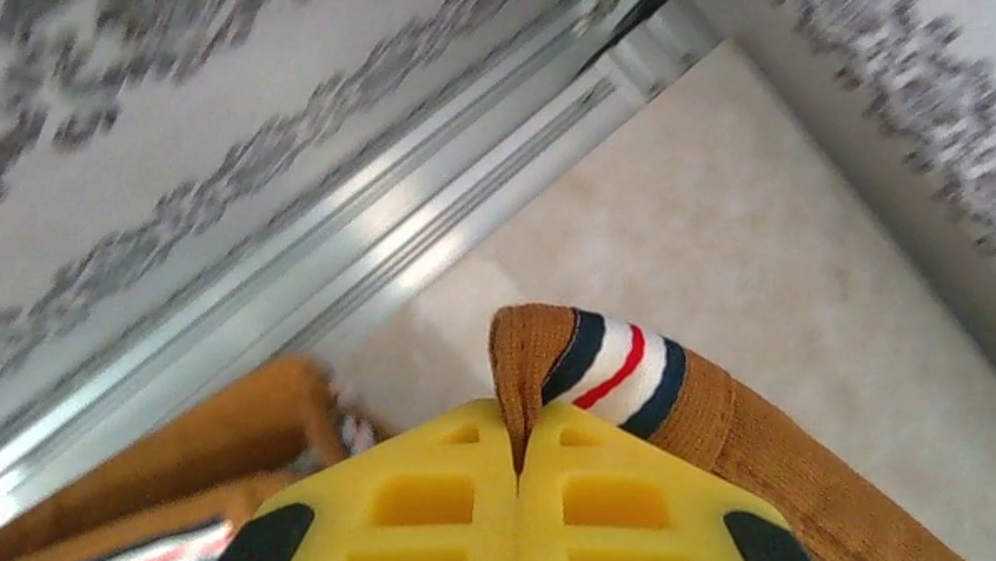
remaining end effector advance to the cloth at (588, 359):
0.9 centimeters
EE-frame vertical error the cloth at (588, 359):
Up by 0.6 centimeters
